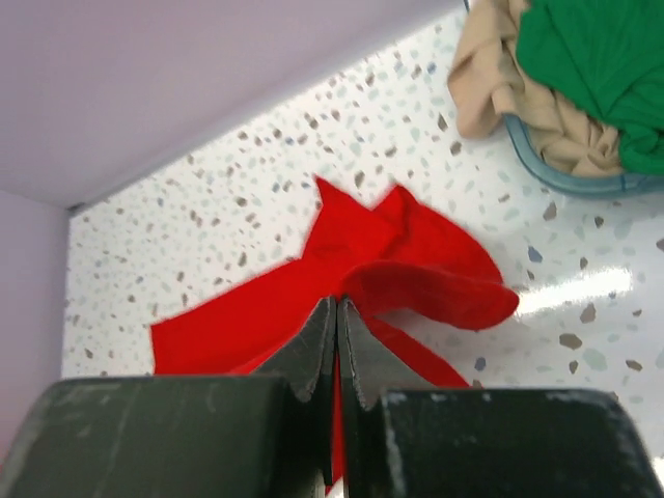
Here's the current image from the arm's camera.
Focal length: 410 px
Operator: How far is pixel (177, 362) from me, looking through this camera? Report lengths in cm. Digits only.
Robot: 65.8
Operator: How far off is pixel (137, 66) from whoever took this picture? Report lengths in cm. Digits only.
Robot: 61.9
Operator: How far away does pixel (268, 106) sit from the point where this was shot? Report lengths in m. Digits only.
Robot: 0.714
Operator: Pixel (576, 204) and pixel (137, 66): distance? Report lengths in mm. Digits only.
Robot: 643
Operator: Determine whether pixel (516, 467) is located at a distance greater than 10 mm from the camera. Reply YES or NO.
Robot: YES
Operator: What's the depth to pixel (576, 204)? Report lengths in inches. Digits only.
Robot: 17.9
